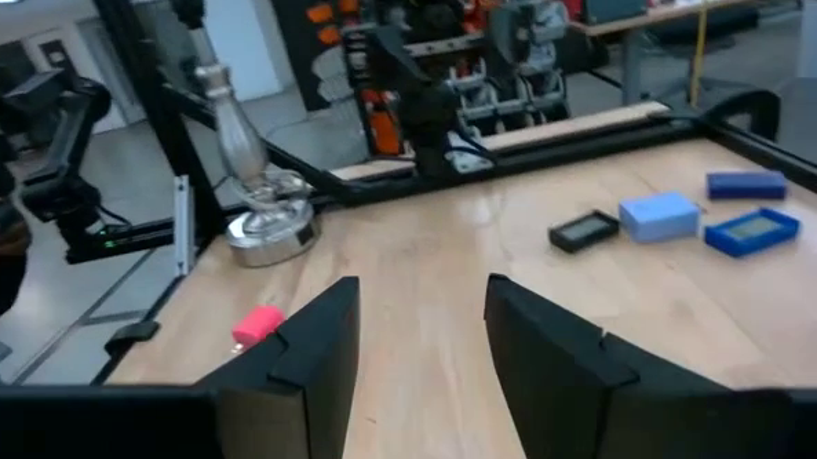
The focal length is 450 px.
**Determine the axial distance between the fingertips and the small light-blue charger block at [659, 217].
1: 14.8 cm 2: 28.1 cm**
2

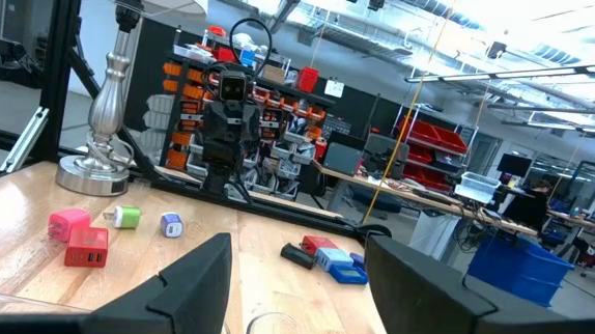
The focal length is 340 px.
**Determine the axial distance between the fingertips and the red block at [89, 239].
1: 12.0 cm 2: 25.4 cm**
2

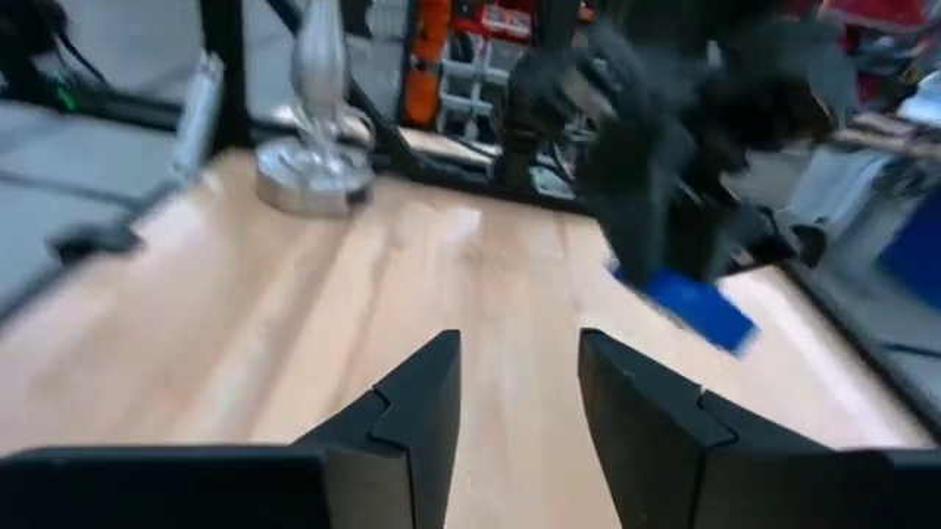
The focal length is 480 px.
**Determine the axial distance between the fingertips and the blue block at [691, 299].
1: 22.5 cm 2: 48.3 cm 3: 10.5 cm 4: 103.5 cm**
3

